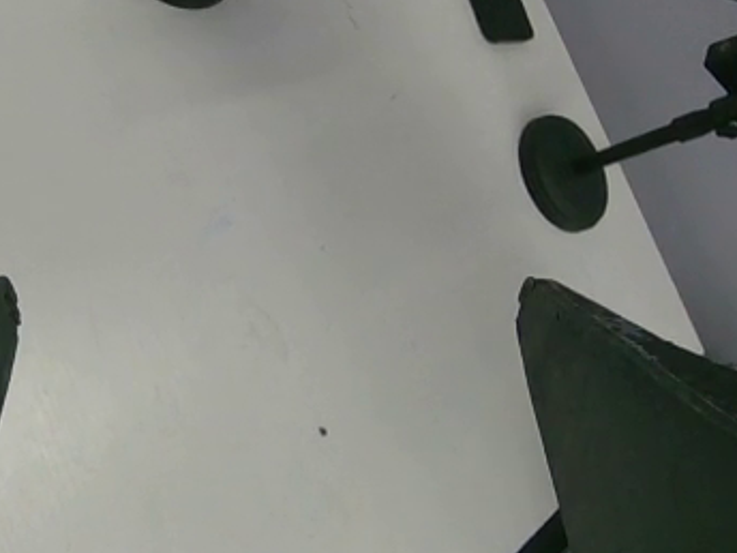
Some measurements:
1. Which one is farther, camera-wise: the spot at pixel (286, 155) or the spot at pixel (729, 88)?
spot at pixel (729, 88)
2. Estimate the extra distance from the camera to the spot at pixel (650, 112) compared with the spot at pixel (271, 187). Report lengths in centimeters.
33.0
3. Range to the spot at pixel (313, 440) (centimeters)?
54.3
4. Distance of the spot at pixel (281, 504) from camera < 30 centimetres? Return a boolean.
false
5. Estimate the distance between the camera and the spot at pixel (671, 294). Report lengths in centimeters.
87.9
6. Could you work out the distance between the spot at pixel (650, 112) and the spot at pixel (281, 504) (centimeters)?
59.8
